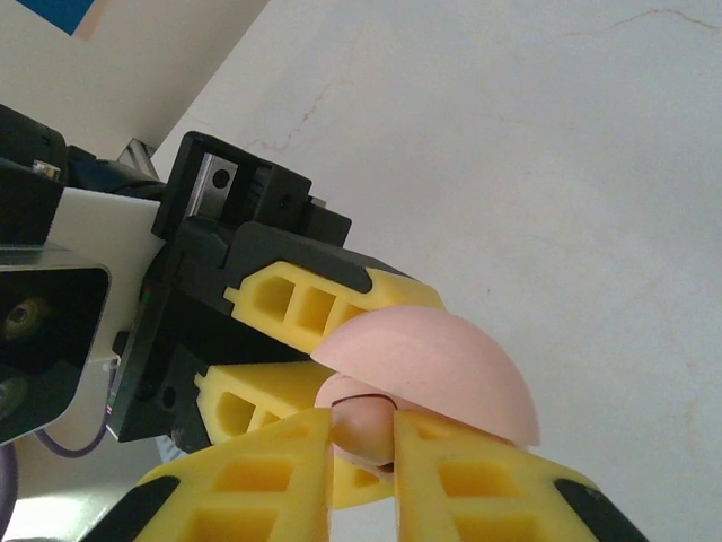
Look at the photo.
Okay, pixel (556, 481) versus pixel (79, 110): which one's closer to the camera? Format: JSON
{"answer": "pixel (556, 481)"}
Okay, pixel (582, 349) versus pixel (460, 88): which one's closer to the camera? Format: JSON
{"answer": "pixel (582, 349)"}
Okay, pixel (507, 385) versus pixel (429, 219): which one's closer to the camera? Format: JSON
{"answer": "pixel (507, 385)"}
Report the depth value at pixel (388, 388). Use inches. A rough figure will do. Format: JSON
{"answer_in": 3}
